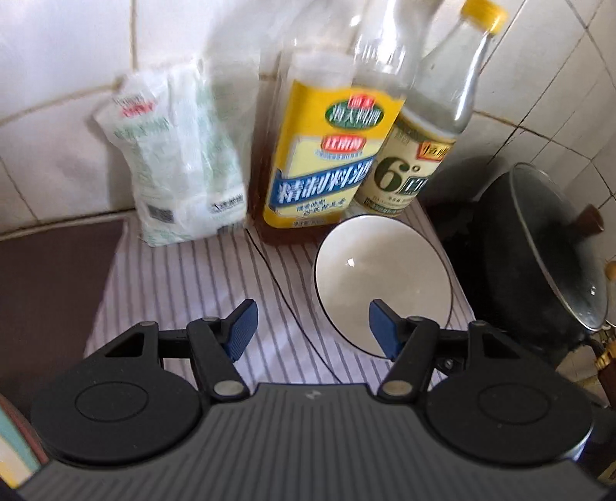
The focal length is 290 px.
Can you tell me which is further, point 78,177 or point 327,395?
point 78,177

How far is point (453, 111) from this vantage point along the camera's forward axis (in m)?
0.183

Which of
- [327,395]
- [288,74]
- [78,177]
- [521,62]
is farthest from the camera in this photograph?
[521,62]

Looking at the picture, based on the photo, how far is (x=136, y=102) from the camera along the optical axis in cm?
14.7

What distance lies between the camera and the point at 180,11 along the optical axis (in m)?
0.119

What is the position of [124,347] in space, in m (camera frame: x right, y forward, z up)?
(-0.060, 0.075, -0.034)

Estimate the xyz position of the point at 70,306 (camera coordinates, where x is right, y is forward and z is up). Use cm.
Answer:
(-20.5, 18.0, -5.5)

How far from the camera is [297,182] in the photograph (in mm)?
195

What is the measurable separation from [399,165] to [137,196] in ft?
0.682

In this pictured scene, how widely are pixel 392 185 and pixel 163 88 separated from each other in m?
0.195

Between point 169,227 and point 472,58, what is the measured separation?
25.9 cm

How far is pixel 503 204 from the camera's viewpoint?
0.873 ft

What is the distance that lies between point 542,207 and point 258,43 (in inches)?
16.22

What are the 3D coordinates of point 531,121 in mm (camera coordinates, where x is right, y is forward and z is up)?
(328, 309, 180)

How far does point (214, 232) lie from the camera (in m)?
0.231

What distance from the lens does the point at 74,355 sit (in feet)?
0.531

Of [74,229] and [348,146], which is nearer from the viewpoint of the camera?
[348,146]

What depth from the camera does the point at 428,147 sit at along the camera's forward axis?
0.200 m

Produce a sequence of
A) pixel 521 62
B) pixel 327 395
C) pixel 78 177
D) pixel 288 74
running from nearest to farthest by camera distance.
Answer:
pixel 327 395
pixel 288 74
pixel 78 177
pixel 521 62

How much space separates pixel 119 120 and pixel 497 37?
32.6 centimetres

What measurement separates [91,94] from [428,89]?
0.790 feet

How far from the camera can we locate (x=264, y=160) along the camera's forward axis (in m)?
0.221

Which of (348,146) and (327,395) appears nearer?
(327,395)
